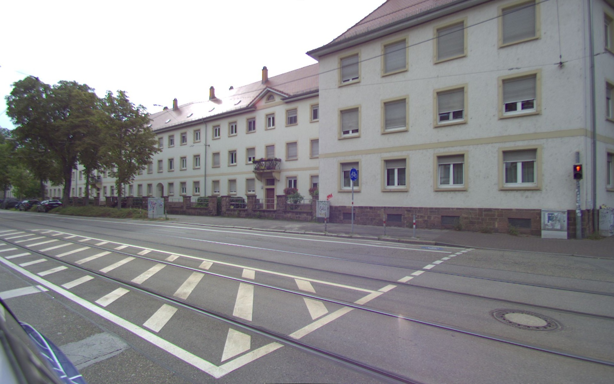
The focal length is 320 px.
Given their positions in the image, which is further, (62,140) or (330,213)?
(62,140)

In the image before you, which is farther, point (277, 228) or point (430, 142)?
point (277, 228)

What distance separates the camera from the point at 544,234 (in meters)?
12.4

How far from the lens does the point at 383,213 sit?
1677cm

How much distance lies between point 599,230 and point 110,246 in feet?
58.5

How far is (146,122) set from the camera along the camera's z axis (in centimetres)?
2804

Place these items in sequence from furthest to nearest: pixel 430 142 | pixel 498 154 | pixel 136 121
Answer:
pixel 136 121 → pixel 430 142 → pixel 498 154

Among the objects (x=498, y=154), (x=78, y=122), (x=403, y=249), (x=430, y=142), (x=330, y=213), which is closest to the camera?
(x=403, y=249)

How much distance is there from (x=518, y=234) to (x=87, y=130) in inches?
1301

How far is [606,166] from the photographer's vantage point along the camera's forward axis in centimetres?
1337

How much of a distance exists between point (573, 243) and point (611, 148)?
5.30 meters

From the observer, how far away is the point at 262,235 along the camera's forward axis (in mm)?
14347

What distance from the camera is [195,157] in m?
37.4

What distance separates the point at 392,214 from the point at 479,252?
6.51 metres

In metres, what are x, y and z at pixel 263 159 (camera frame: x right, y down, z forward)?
(-3.75, -2.93, 30.64)

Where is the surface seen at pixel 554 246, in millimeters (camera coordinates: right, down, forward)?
(8886, 1891, 11252)

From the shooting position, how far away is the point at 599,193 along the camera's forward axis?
41.0 ft

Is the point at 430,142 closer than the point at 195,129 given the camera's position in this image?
Yes

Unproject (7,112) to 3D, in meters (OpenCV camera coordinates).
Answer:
(-27.75, -7.14, 30.07)

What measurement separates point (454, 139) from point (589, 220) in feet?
18.9

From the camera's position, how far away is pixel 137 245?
412 inches

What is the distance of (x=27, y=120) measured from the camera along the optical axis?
28.2m

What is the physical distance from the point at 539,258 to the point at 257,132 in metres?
25.8
